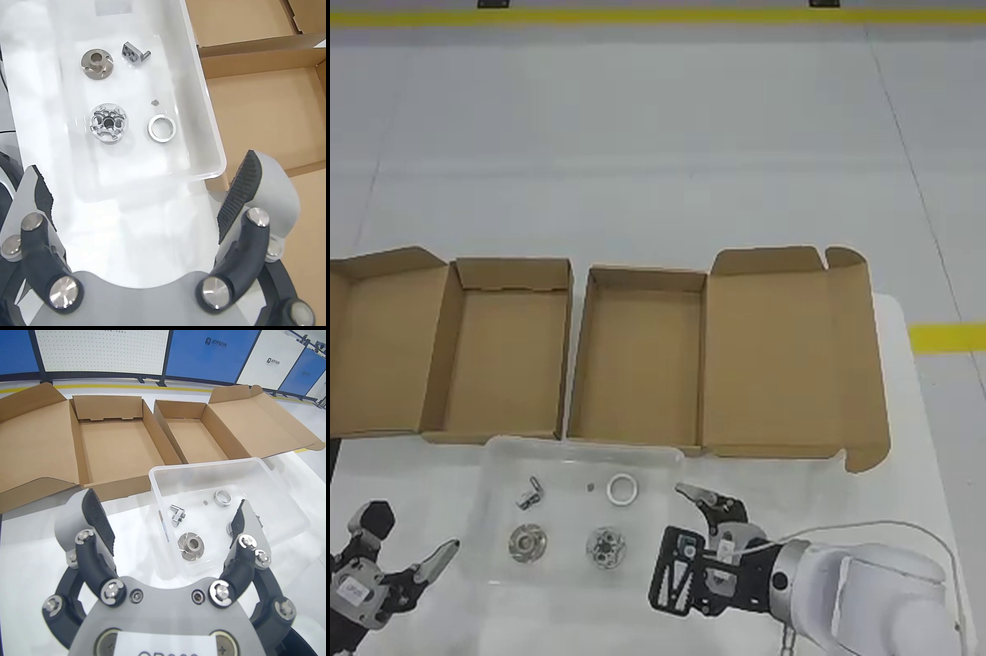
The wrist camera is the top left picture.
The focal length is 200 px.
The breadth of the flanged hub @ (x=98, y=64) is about 5 centimetres.
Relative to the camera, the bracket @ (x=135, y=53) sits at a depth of 36 centimetres.
